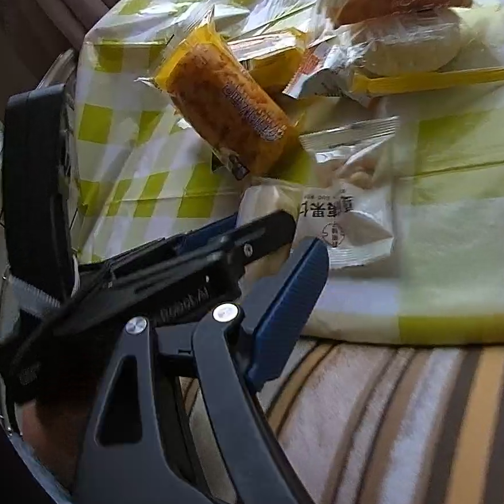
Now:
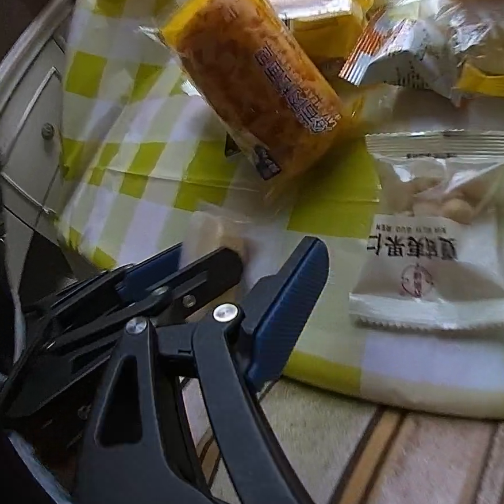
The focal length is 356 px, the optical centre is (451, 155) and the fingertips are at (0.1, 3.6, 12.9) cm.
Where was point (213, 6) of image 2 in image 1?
[189, 57]
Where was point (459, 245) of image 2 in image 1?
[356, 201]
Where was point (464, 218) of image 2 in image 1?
[365, 184]
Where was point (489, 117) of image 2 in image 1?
[392, 109]
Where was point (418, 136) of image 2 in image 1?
[334, 131]
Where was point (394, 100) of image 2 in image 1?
[333, 108]
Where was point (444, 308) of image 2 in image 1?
[351, 252]
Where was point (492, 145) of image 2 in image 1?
[381, 129]
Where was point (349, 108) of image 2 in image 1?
[295, 119]
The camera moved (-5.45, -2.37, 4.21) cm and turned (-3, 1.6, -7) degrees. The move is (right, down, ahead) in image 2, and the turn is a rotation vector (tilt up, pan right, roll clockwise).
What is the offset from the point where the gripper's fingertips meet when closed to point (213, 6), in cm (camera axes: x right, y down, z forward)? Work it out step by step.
Same point in image 1: (189, 57)
Lens distortion: too large to triangulate
Depth ~ 12.7 cm
Right of the camera ~ -11.0 cm
Down from the camera ~ -6.9 cm
Offset = (right, down, depth) - fingertips = (-11.0, -6.9, 12.7) - (0.1, 3.6, 12.9) = (-11.1, -10.5, -0.2) cm
Between the fingers? no
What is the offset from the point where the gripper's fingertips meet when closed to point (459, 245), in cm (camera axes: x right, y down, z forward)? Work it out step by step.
Same point in image 1: (356, 201)
Lens distortion: small
Corrected for the turn = (356, 201) rotated by (3, -1.6, 7) degrees = (342, 170)
Shift in x = 342 - 459 = -117 px
Pixels from centre = 342 - 451 = -109 px
Depth = (focal length * move right - pixels from centre * move ahead) / shift = (356 * (-5.45) - (-109) * 4.21) / (-117) = (-1940.2 - (-458.89)) / (-117) = -1481.31 / (-117) = 12.7 cm
Right of the camera = (x - centre x) * depth / focal length = (459 - 451) * 12.7 / 356 = 0.3 cm
Down from the camera = (y - centre y) * depth / focal length = (245 - 155) * 12.7 / 356 = 3.2 cm
Offset = (right, down, depth) - fingertips = (0.3, 3.2, 12.7) - (0.1, 3.6, 12.9) = (0.2, -0.4, -0.2) cm
Between the fingers? yes
